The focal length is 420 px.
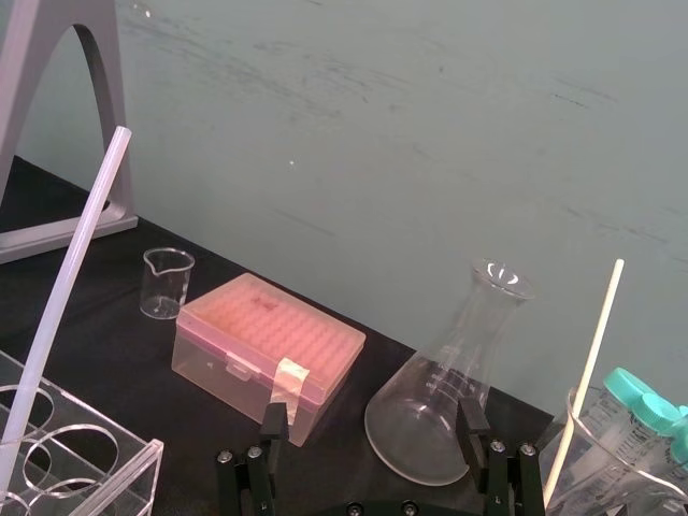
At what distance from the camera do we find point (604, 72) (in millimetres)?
519

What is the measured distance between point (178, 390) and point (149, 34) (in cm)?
65.7

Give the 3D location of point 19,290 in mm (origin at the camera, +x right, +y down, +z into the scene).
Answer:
(-255, 20, 326)

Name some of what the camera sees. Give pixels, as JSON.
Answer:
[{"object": "glass vessel", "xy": [602, 472]}]

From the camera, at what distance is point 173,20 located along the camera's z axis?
678 mm

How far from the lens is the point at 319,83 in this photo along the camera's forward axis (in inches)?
25.02

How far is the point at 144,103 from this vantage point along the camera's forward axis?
744 millimetres

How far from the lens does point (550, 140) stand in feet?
1.84

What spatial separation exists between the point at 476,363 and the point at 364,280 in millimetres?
454

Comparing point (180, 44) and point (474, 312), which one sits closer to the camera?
point (474, 312)

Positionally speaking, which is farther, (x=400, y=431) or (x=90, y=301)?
(x=90, y=301)

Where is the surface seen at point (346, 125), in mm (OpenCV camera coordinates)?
(-2, -213, 643)

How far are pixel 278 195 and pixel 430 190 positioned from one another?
25.4cm

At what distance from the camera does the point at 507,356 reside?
67.5 cm

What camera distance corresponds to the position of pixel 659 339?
59.2 centimetres

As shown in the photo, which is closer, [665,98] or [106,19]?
[106,19]

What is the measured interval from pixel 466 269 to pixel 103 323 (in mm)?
496

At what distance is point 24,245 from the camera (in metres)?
0.35
